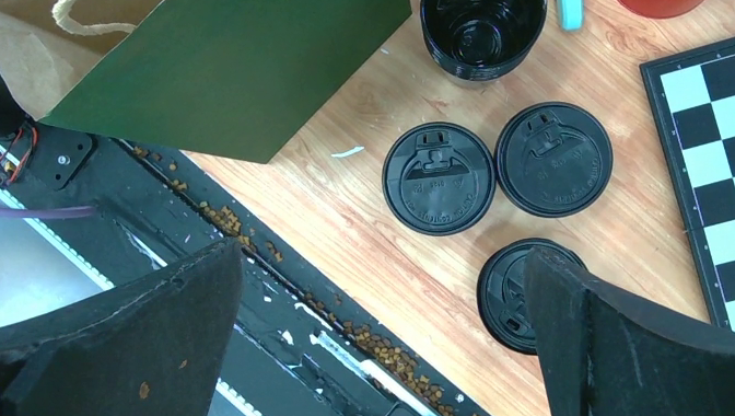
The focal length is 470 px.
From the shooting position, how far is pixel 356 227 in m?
0.476

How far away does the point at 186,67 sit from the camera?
258 millimetres

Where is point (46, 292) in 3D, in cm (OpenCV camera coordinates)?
(-34.3, 9.0, 52.8)

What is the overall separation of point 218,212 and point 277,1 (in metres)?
0.293

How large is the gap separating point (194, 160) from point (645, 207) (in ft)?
1.490

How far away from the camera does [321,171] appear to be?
479 mm

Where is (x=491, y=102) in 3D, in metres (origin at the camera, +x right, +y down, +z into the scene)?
(0.122, -0.103, 0.449)

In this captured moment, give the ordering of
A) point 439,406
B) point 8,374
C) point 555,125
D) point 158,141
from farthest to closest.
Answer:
1. point 439,406
2. point 555,125
3. point 158,141
4. point 8,374

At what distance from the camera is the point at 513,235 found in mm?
451

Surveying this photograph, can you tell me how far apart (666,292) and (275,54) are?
0.411m

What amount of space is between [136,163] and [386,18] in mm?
302

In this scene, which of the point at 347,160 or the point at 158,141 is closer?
the point at 158,141

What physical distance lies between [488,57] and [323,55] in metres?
0.149

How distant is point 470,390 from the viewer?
464 millimetres

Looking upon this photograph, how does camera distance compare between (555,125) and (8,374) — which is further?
(555,125)

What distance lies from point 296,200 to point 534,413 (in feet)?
1.037

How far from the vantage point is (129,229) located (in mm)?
510

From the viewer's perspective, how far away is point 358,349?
1.589 feet

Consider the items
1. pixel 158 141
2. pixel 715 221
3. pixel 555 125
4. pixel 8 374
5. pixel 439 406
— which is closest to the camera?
pixel 8 374

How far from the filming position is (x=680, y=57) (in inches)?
15.80

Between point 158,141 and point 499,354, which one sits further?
point 499,354

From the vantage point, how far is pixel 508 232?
452mm

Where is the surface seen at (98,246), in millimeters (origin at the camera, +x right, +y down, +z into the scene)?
(-282, 40, 514)
